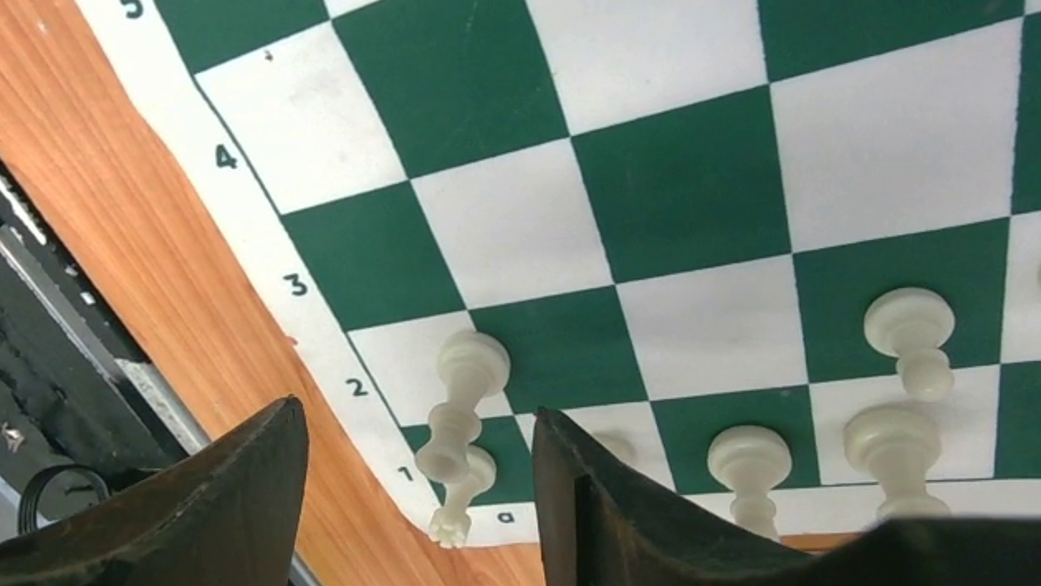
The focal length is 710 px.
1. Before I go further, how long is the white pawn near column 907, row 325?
approximately 23 mm
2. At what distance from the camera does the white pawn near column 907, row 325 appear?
approximately 144 mm
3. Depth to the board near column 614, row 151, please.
approximately 142 mm
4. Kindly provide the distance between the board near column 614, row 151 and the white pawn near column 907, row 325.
approximately 70 mm
